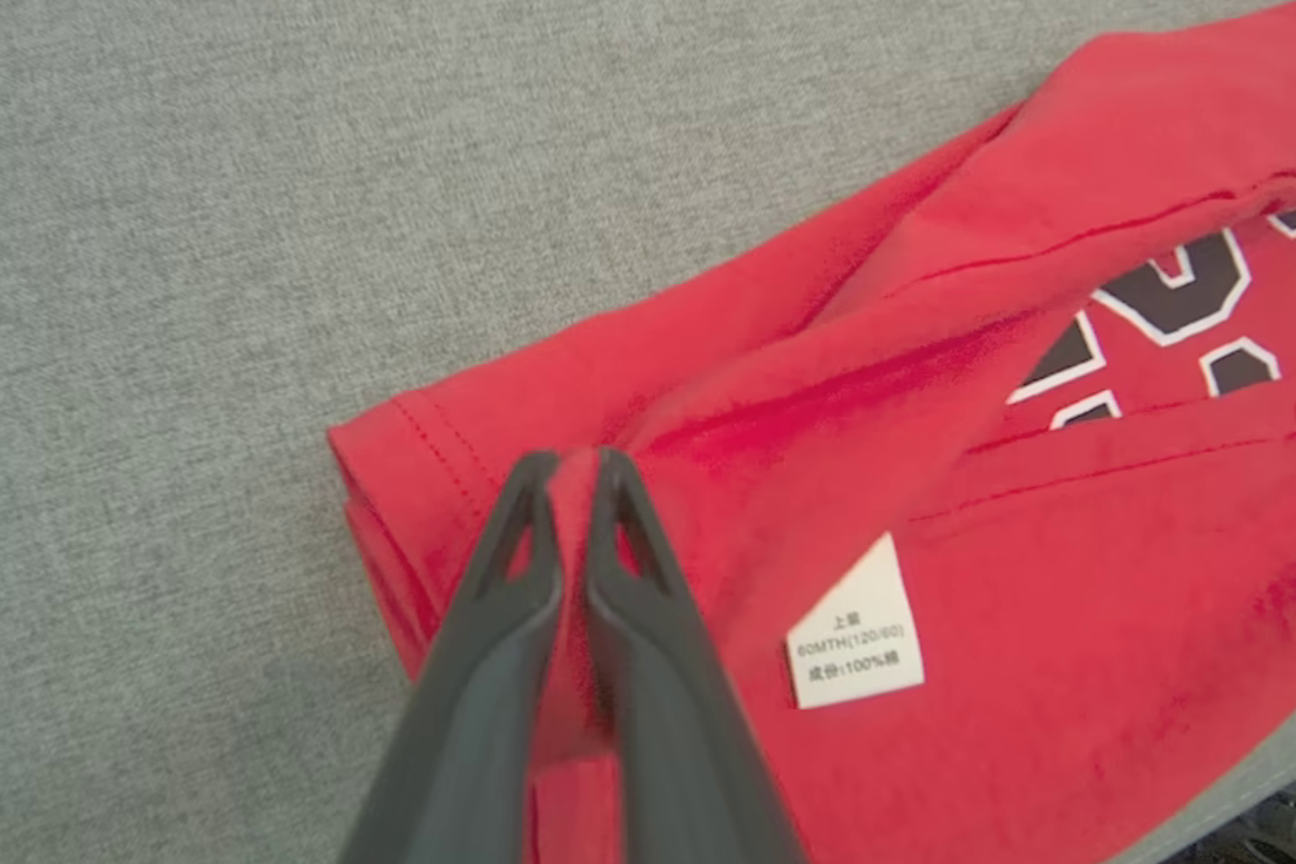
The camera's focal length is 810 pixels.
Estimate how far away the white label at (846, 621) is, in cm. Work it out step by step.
Actual size: about 2.6 cm
Opposite edges: (788, 635), (908, 608)
Apparent size = sqrt((908 - 788)^2 + (635 - 608)^2) = 123 px
Distance = focal length * actual size / apparent size = 810 * 2.6 / 123 = 17.1 cm
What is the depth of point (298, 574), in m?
0.153
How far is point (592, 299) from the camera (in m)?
0.170
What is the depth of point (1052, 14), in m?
0.205
